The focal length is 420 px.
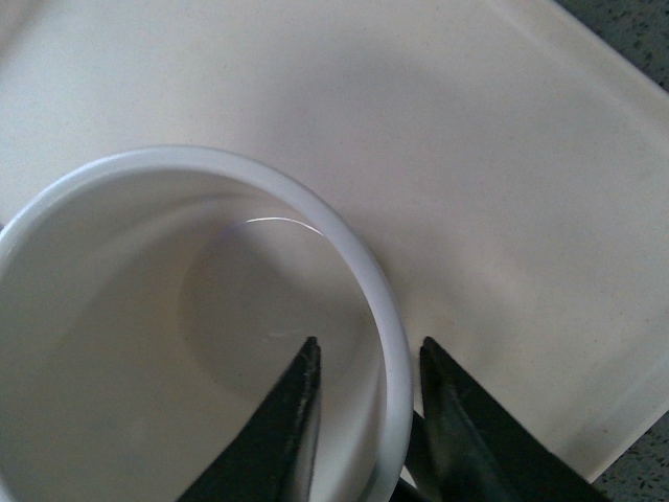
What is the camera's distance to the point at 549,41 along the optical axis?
0.15 m

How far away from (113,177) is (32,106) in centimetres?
13.6

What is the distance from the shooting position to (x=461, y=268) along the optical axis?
160 millimetres

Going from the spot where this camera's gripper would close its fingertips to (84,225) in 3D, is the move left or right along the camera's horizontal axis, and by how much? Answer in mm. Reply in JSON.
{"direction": "left", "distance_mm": 65}

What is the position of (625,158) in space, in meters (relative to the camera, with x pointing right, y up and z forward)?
(0.109, 0.037, 0.154)

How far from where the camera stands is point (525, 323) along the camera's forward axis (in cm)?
15.8

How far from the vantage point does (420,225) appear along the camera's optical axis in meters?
0.16

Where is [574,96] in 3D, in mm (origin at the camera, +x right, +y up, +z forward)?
(90, 60, 156)

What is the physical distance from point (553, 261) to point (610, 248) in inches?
0.85

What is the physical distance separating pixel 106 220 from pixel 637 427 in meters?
0.19

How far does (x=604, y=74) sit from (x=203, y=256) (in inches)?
6.57

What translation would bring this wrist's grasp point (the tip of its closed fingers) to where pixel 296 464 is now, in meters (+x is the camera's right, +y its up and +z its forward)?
(-0.014, -0.012, -0.032)

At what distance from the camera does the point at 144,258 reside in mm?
133

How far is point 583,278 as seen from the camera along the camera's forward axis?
156 mm

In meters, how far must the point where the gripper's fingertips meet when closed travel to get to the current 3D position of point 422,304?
0.07

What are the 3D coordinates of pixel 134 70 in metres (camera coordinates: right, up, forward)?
(-0.083, 0.077, 0.171)

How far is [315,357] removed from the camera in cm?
9.0

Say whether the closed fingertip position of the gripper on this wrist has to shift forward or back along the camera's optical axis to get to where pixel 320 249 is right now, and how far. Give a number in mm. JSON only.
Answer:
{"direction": "forward", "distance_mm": 64}

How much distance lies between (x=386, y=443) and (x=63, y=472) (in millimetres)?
78

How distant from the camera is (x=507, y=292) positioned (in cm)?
15.9

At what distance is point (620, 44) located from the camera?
155 mm

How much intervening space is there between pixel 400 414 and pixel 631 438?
13.0cm
